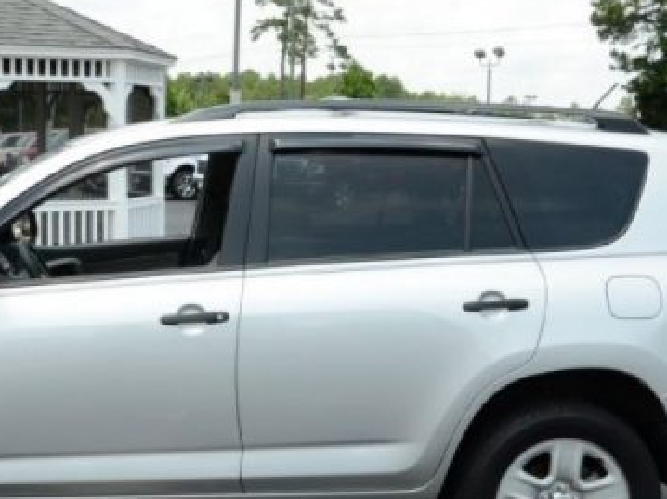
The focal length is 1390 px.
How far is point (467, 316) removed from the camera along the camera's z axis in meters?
5.22

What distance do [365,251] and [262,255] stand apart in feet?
1.28

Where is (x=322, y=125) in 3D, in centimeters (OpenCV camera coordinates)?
(-5, -48, 546)

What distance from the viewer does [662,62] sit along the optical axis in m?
70.2

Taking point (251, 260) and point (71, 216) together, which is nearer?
point (251, 260)

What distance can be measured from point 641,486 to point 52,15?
444 inches

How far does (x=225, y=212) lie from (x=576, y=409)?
1.52 meters

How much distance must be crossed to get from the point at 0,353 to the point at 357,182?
151 centimetres

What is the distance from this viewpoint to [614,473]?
5322mm

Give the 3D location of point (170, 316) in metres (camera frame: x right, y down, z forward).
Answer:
(-0.59, 0.24, 5.03)

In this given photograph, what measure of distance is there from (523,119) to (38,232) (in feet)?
29.5

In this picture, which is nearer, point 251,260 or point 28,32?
point 251,260

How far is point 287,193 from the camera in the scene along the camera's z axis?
5.33 metres

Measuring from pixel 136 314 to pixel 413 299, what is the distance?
1.02m

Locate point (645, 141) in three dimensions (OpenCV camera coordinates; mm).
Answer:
(1214, -418, 5656)

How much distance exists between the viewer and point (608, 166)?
5.56 meters

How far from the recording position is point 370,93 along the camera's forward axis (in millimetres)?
58911

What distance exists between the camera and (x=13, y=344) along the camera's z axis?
4955 mm

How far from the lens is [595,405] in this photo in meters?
5.42

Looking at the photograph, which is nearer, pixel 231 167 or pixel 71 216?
pixel 231 167

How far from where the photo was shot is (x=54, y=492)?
16.5 ft
